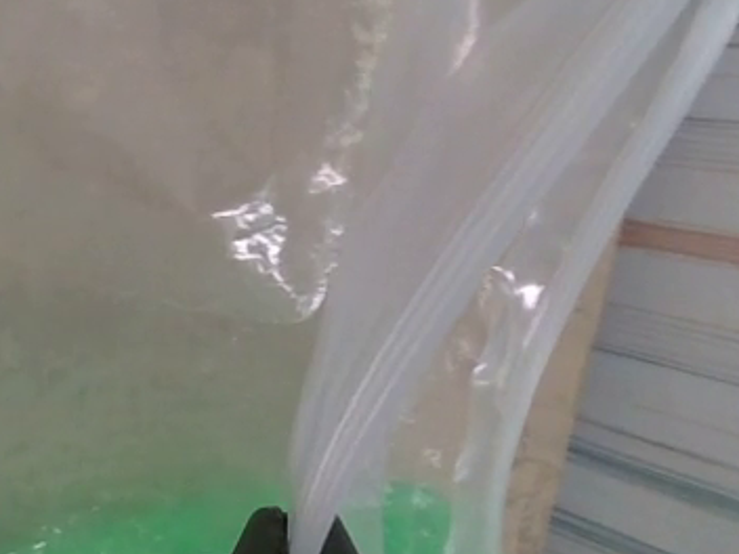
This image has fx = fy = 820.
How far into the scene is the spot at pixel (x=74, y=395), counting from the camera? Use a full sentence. The camera sees the spot at pixel (x=74, y=395) at a depth of 33.0 cm.
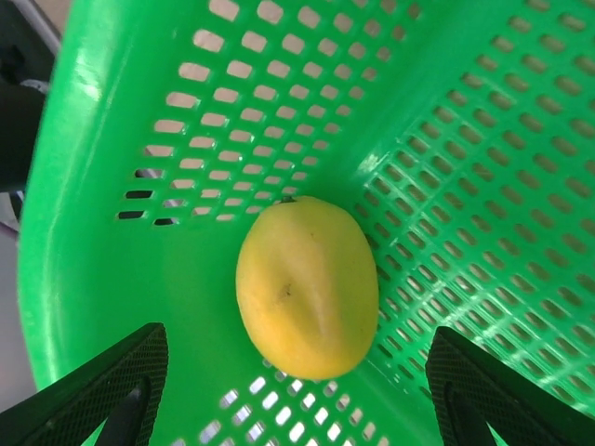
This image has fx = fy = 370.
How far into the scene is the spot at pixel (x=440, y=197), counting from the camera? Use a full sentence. The camera sees the spot at pixel (x=440, y=197) at a depth of 13.1 cm.
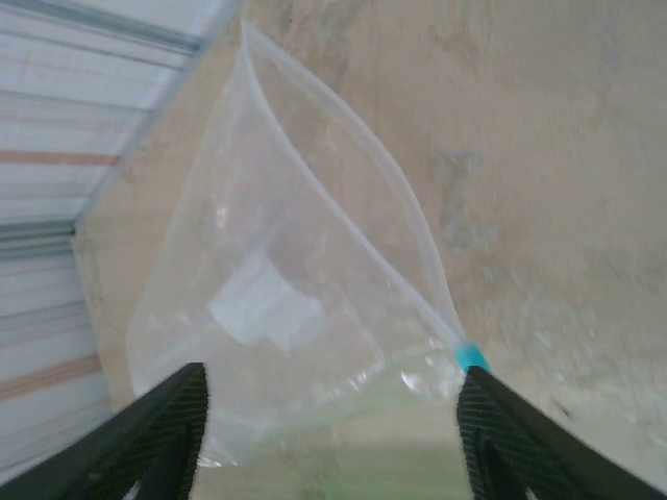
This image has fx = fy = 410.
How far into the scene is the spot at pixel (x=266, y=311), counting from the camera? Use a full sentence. The camera sees the spot at pixel (x=266, y=311) at a depth of 35.7 cm.
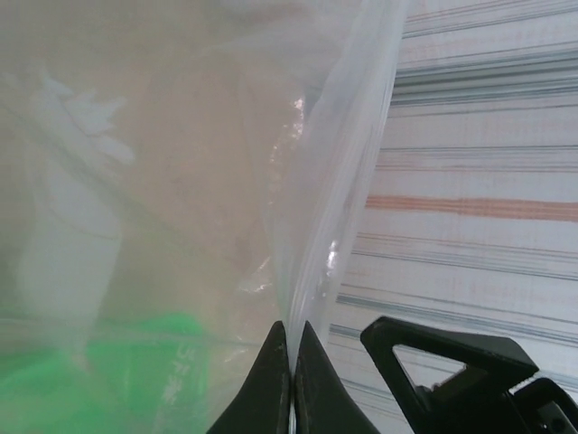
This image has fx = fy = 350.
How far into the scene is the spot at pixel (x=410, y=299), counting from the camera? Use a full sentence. The camera sees the spot at pixel (x=410, y=299) at a depth of 73.8 cm.
